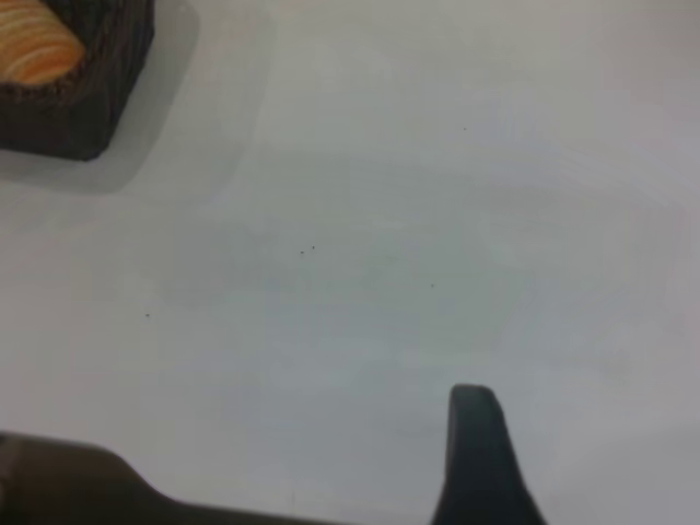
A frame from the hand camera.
depth from camera for pixel 443,177
Measure in cm. No need to be exact. -> 50 centimetres, roughly.
What's the camera depth reading for the basket @ 77,120 (cm)? No need to be exact. -> It's about 43 centimetres away.
how far away is the bread @ 34,49 from the camera in this shot
Measure in cm. No need to be exact. -> Roughly 45 centimetres from the viewpoint.
Not the pixel distance, the real one: how far is pixel 479,173 from the bread @ 34,49 (cm)? No need to be exact. -> Around 32 centimetres.
Distance from the basket @ 77,120 to pixel 213,293 (cm)? No need to be exact. -> About 14 centimetres apart.
From where this photo was taken, how far away is pixel 475,144 (cm)? No need to be exact. -> The camera is 52 centimetres from pixel 475,144.
So how much further back is pixel 527,21 than pixel 508,341, then (cm)? No need to be exact. -> Around 12 centimetres deeper.
